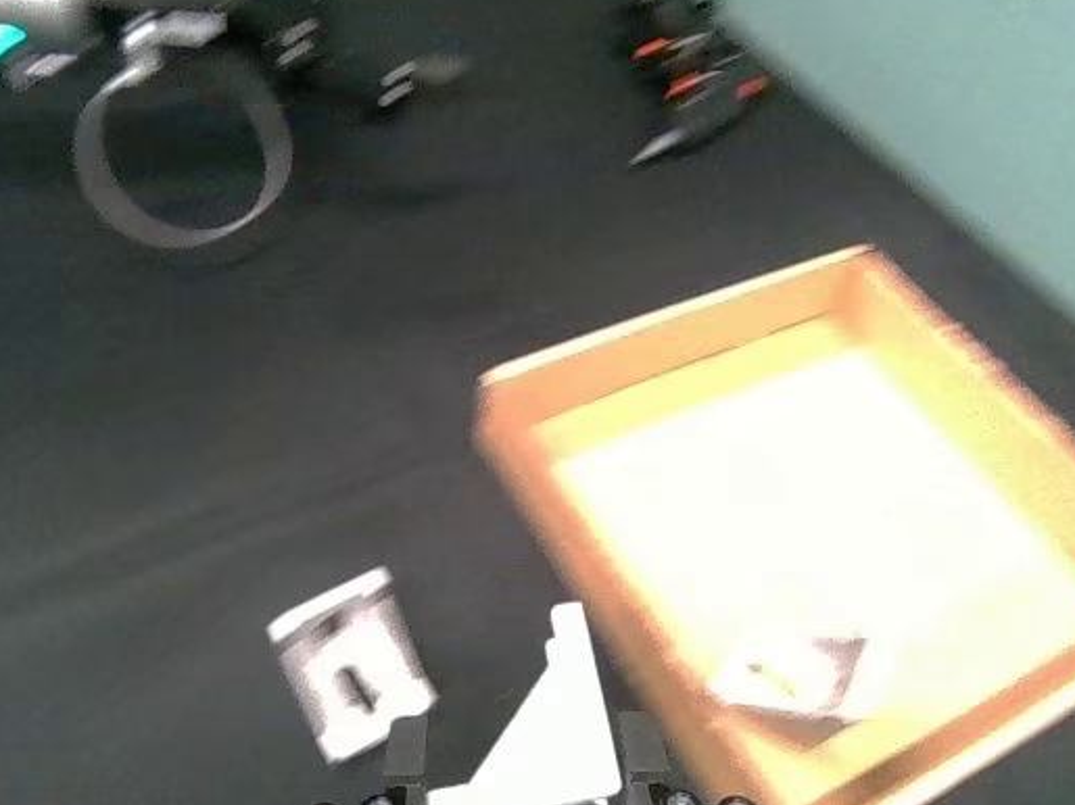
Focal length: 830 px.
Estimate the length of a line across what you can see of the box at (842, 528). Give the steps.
True size ≈ 20.3 cm
Opposite edges: (698, 299), (990, 761)
Apparent size = √((990 - 698)² + (761 - 299)²) = 547 px
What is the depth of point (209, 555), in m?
0.310
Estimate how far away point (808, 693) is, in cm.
28.7
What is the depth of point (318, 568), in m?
0.311
